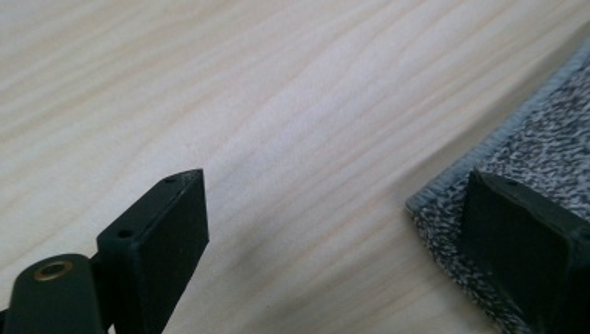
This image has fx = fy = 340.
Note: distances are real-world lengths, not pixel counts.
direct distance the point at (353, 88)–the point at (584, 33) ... 10.0cm
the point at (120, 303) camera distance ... 6.6cm
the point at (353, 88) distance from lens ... 13.5cm
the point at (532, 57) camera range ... 13.4cm
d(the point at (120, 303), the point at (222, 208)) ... 5.9cm
